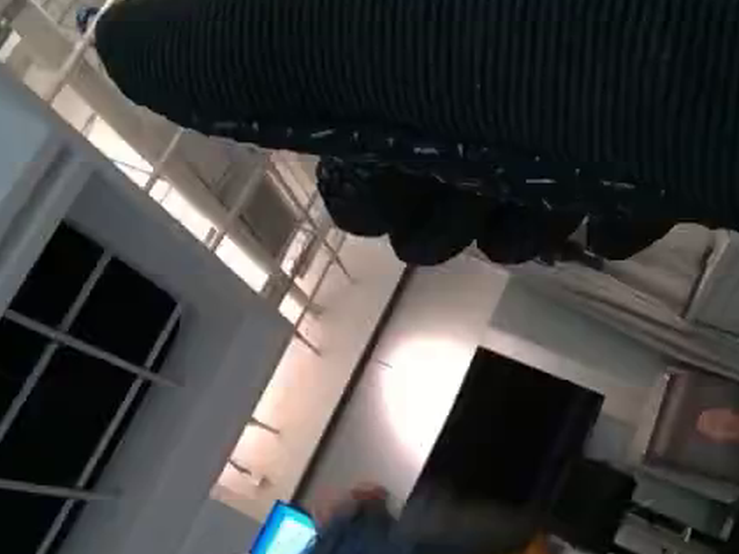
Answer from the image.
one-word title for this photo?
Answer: Indoors
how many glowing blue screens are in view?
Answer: There is one, at the bottom edge.
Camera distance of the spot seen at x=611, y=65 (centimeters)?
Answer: approximately 6.0 cm
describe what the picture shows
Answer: A tilted, blurry indoor view with a dark ridged gripper part across the top, dark window panes on the left, a bright patch of light on the wall and a large black rectangular panel.
